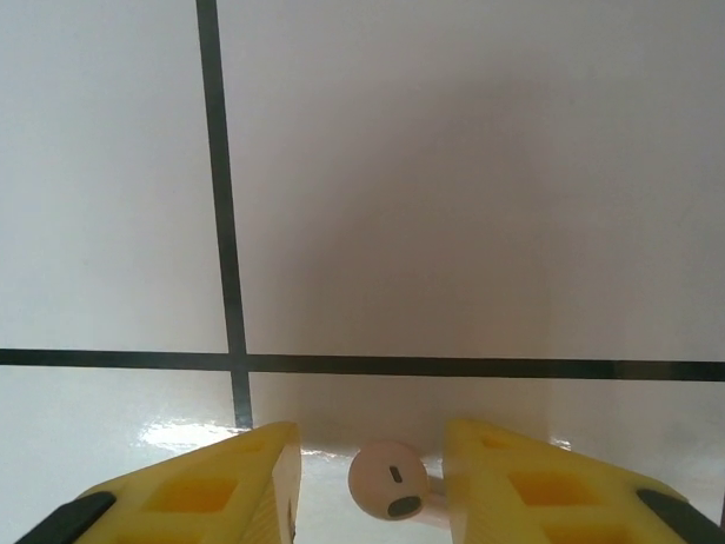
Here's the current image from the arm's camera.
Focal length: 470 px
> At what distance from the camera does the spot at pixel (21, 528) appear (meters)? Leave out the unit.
0.115
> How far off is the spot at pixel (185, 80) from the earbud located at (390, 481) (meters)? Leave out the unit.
0.086
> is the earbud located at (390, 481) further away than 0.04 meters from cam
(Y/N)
Y
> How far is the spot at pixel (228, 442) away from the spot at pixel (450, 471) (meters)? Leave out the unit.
0.041
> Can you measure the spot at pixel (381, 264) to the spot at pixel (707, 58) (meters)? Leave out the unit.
0.065
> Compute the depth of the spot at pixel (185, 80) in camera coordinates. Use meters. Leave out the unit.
0.088
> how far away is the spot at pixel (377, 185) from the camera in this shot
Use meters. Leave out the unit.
0.087
